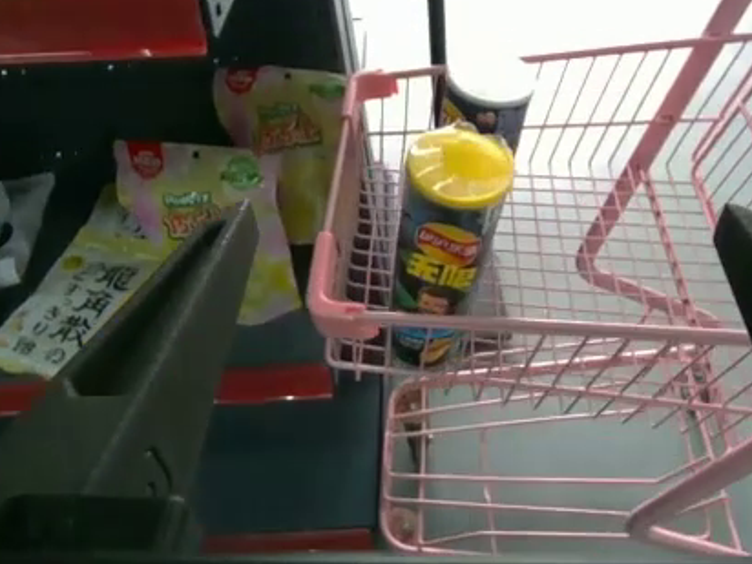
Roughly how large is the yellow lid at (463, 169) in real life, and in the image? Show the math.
Actual size ~ 6.7 cm
Endpoints: (407, 155), (511, 181)
Apparent size = sqrt((511 - 407)**2 + (181 - 155)**2) = 107 px
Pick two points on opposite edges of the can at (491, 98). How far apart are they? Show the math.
Actual size ~ 6.7 cm
Endpoints: (441, 85), (525, 107)
Apparent size = sqrt((525 - 441)**2 + (107 - 85)**2) = 87 px
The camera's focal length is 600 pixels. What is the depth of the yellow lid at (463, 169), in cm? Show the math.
Depth = focal length * actual size / apparent size = 600 * 6.7 / 107 = 37.6 cm
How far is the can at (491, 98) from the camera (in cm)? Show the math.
Depth = focal length * actual size / apparent size = 600 * 6.7 / 87 = 46.2 cm
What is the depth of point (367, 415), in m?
1.005
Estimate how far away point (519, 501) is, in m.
1.020
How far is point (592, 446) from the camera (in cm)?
108.3
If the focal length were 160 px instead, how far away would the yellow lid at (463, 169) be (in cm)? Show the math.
Depth = focal length * actual size / apparent size = 160 * 6.7 / 107 = 10.0 cm
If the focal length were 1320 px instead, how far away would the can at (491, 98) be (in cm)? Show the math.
Depth = focal length * actual size / apparent size = 1320 * 6.7 / 87 = 101.7 cm
